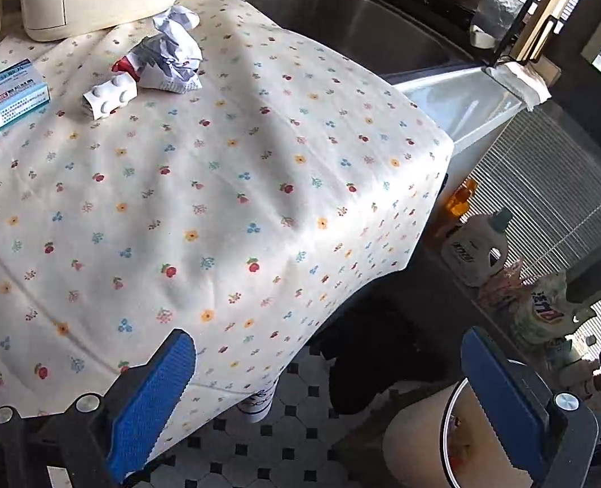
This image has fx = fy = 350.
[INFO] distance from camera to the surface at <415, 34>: 503 millimetres.
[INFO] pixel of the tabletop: <214, 191>
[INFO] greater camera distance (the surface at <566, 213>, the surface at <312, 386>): The surface at <312, 386>.
